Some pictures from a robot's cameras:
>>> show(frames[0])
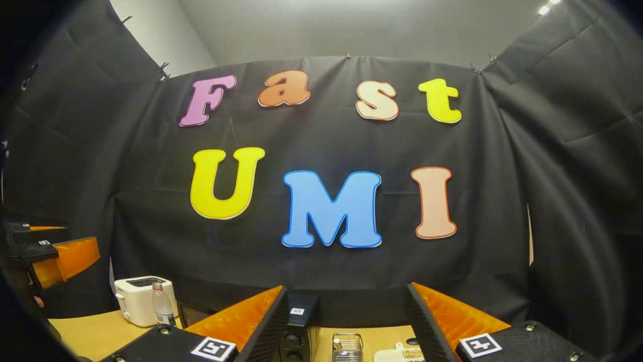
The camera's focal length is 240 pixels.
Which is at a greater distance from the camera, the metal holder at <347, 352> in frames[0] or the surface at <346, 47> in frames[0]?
the surface at <346, 47> in frames[0]
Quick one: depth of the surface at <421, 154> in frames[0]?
roughly 84.4 cm
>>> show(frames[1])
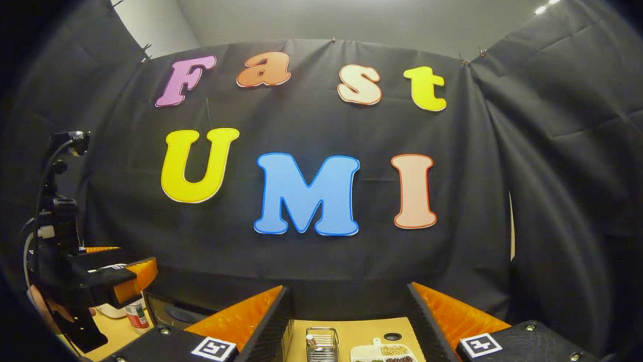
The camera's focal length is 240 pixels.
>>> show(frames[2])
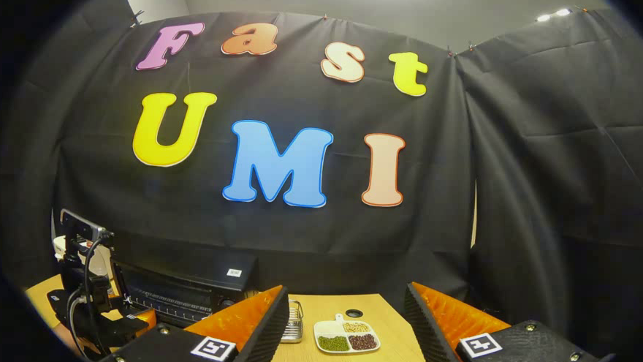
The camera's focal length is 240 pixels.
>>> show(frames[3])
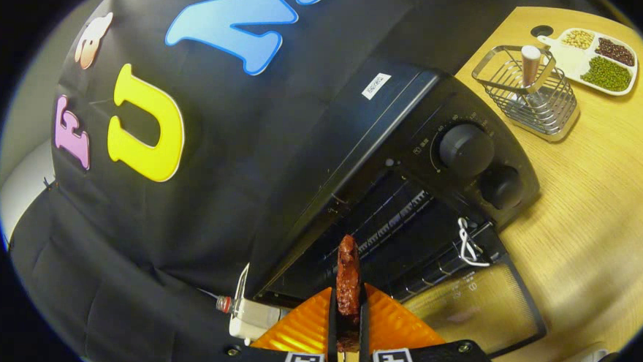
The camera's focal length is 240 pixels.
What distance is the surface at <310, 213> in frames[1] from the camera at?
roughly 75.2 cm
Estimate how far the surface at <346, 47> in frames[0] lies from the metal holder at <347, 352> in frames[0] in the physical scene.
roughly 270.3 cm
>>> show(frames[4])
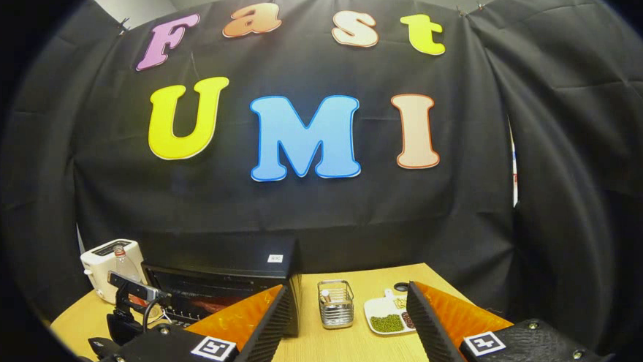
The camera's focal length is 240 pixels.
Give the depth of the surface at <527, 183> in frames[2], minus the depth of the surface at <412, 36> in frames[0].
-121.5 cm
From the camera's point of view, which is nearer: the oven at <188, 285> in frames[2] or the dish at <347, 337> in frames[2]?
the oven
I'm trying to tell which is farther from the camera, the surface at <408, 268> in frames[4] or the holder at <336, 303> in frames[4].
the surface at <408, 268> in frames[4]
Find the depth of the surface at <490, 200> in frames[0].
roughly 73.7 cm
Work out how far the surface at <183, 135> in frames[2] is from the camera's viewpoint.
roughly 70.3 cm
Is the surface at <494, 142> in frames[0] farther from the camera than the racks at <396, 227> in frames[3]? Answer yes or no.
yes
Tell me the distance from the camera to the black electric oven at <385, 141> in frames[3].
roughly 13.2 cm
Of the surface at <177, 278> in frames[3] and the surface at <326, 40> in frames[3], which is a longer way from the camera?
the surface at <177, 278> in frames[3]
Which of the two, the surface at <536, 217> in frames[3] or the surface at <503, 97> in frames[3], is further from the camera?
the surface at <503, 97> in frames[3]
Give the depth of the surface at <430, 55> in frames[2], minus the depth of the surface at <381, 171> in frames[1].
16.6 cm
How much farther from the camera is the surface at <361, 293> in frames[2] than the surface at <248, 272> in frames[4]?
37.2 cm
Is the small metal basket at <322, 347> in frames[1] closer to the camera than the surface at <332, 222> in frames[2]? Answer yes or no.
yes
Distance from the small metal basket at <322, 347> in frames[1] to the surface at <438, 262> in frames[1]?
roughly 53.5 cm
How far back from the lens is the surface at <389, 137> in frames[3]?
roughly 13.1 cm
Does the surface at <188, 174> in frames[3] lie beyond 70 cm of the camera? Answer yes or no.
no
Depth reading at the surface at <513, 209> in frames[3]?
roughly 16.8 cm
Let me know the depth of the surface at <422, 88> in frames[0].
roughly 94.9 cm
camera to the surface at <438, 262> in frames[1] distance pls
roughly 72.3 cm
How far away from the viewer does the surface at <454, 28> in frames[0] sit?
roughly 155.8 cm
